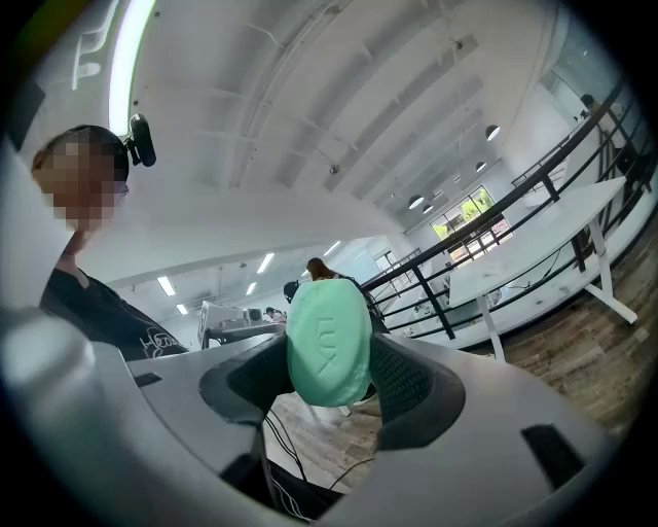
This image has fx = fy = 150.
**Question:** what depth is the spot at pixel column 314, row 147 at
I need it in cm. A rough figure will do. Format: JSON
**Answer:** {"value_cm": 263}

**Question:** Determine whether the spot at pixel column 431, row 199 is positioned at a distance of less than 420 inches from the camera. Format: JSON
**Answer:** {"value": true}

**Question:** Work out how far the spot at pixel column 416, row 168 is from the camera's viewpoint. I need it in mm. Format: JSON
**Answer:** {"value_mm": 4882}

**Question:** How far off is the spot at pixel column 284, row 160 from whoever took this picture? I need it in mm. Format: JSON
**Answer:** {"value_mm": 2744}

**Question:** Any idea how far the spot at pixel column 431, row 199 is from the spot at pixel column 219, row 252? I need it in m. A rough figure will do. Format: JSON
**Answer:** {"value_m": 8.01}

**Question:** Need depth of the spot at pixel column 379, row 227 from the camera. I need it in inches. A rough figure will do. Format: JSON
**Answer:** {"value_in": 228}

